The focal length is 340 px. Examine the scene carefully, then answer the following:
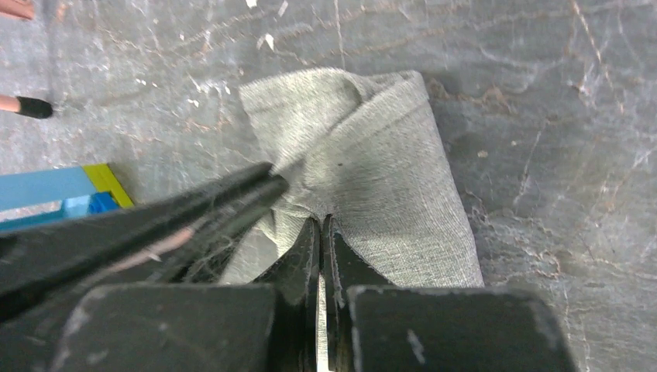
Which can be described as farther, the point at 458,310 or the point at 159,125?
the point at 159,125

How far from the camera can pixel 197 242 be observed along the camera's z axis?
0.100m

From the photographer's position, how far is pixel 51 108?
0.337 meters

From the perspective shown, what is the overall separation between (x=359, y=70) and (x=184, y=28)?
13.1cm

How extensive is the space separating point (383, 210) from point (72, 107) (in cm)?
32.9

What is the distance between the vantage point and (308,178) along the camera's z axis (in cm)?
13.4

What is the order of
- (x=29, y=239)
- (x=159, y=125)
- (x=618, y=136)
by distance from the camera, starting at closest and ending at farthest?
(x=29, y=239) → (x=618, y=136) → (x=159, y=125)

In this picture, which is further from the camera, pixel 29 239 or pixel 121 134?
pixel 121 134

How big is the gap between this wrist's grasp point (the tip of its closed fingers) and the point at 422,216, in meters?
0.043

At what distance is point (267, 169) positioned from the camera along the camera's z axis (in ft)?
0.402

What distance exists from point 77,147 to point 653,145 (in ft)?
1.350

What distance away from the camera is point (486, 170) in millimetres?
134

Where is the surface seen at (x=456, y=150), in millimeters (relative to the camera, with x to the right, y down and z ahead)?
(54, -15, 139)

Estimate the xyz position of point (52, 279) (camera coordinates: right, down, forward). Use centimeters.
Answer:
(-6.7, 2.2, 8.1)

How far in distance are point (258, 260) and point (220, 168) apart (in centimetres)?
6.5

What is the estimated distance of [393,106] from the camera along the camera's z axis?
12.2 centimetres

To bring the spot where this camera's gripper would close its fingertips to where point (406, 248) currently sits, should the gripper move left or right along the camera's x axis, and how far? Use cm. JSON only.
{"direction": "right", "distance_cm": 3.4}

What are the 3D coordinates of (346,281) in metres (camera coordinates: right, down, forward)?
(0.005, 0.022, 0.080)

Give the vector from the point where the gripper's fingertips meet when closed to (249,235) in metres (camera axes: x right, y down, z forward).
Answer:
(-0.048, 0.015, 0.065)

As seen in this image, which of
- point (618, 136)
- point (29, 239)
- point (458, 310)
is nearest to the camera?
point (458, 310)

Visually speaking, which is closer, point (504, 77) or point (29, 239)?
point (29, 239)

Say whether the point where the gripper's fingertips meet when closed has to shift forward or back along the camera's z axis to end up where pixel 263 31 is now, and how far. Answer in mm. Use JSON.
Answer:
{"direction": "forward", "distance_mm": 31}

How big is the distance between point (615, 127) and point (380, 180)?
3.17 inches

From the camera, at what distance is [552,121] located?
120mm

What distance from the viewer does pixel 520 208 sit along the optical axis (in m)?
0.130

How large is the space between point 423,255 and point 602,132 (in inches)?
2.97

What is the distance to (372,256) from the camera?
5.60 inches
